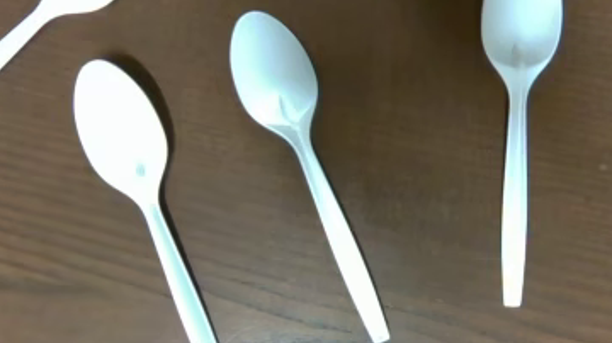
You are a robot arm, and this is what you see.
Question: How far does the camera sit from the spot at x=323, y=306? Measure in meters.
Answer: It's about 0.260 meters away.

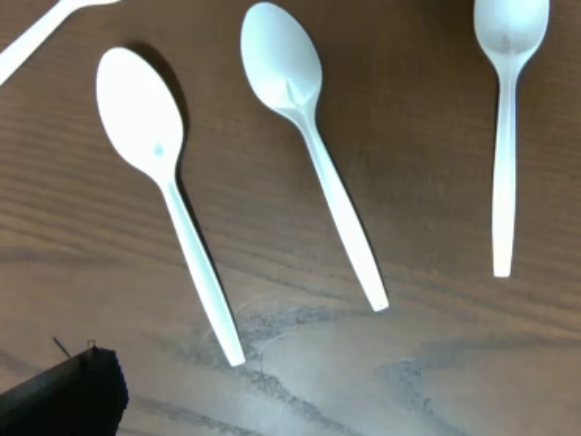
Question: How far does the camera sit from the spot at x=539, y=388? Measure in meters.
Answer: It's about 0.252 meters away.

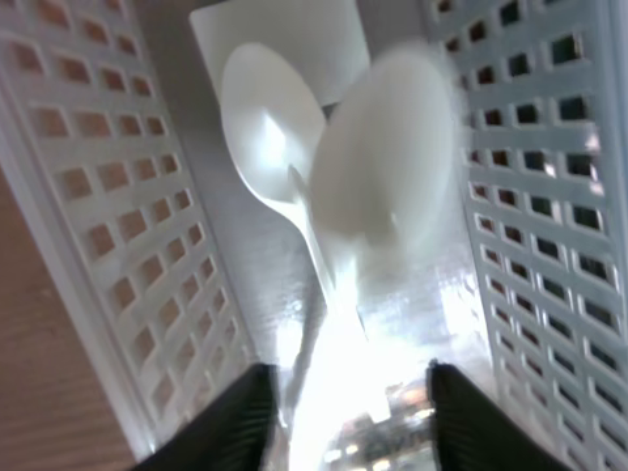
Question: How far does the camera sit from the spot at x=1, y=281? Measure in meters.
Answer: It's about 0.182 meters away.

